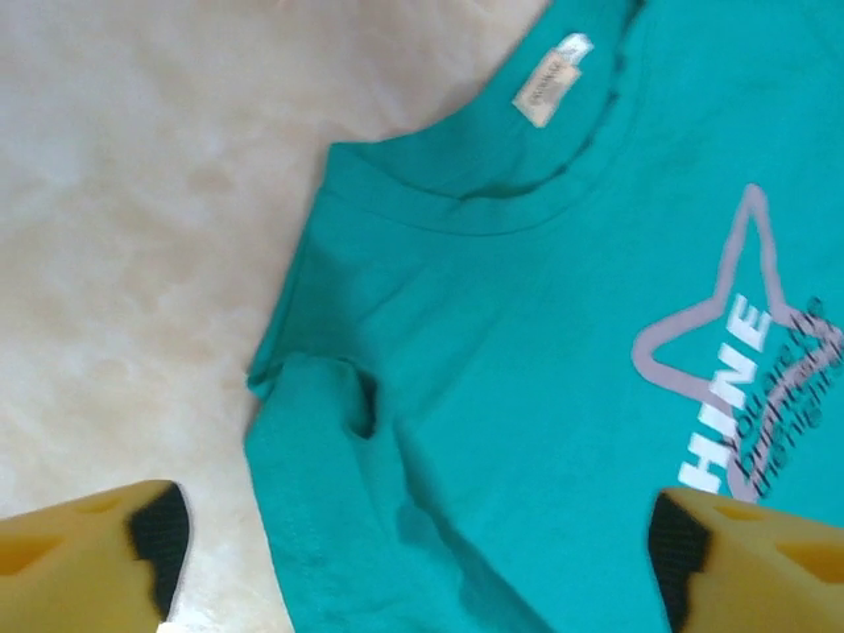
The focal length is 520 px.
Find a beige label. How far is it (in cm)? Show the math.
Position in the image: (537, 99)
Opposite edges: (530, 76), (561, 98)
Apparent size = sqrt((561 - 530)^2 + (98 - 76)^2) = 38 px
Physical size: about 1.7 cm
Distance from the camera = focal length * physical size / apparent size = 520 * 1.7 / 38 = 23.3 cm
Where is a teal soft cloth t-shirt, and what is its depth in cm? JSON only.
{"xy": [537, 329], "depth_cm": 22.9}
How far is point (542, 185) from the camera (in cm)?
22.5
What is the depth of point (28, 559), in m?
0.072
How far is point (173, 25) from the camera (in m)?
0.165
